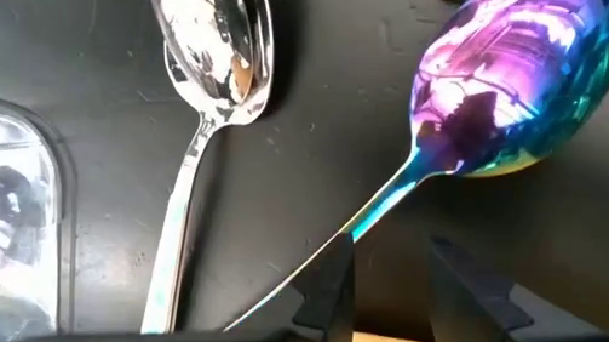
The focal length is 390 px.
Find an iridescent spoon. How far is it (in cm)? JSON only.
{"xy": [523, 58], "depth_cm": 8.9}
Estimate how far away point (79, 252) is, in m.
0.181
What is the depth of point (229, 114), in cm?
13.7
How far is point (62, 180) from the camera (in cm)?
17.2
